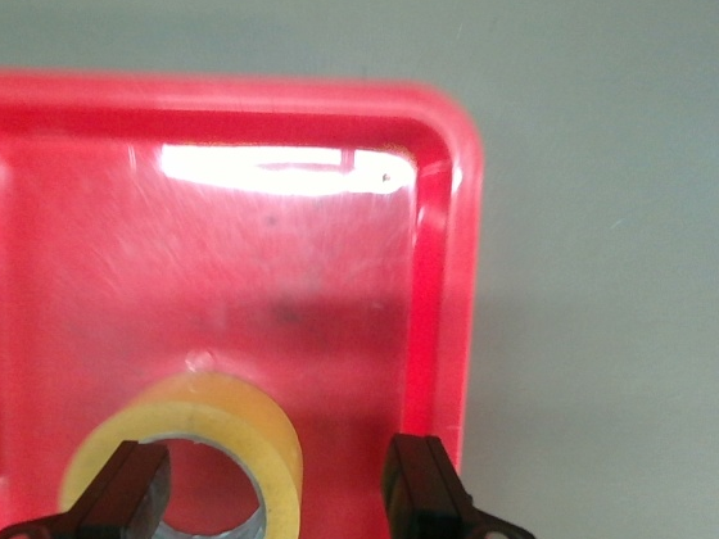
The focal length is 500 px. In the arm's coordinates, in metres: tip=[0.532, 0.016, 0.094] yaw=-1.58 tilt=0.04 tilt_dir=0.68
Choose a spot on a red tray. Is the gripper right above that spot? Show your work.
Red tray: pixel (118, 232)
Spot straight below the gripper: (294, 389)
Offset right in the picture ≈ -0.090 m
Offset up in the picture ≈ 0.083 m
Picture right, in the arm's axes = (cos(yaw), sin(yaw)) = (cos(-1.58), sin(-1.58)) = (-0.009, -1.000)
Picture up, in the arm's axes = (-sin(yaw), cos(yaw)) = (1.000, -0.009)
Move = offset right · picture right + offset up · picture up = -0.090 · (-0.009, -1.000) + 0.083 · (1.000, -0.009) = (0.084, 0.089) m
Goal = tip + move = (0.532, 0.016) + (0.084, 0.089) = (0.616, 0.105) m
Length of the move = √(0.084² + 0.089²) = 0.122 m
Lined up (within 0.02 m)? 0.122 ≥ 0.02, so no
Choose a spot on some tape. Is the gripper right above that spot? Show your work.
Tape: pixel (218, 411)
Spot straight below the gripper: (294, 389)
Offset right in the picture ≈ -0.027 m
Offset up in the picture ≈ 0.009 m (measured in the arm's xy plane; from this camera angle, the point appears below the landing spot)
Picture right, in the arm's axes = (cos(yaw), sin(yaw)) = (cos(-1.58), sin(-1.58)) = (-0.009, -1.000)
Picture up, in the arm's axes = (-sin(yaw), cos(yaw)) = (1.000, -0.009)
Move = offset right · picture right + offset up · picture up = -0.027 · (-0.009, -1.000) + 0.009 · (1.000, -0.009) = (0.009, 0.027) m
Goal = tip + move = (0.532, 0.016) + (0.009, 0.027) = (0.541, 0.043) m
Length of the move = √(0.009² + 0.027²) = 0.028 m
Lined up (within 0.02 m)? 0.028 ≥ 0.02, so no
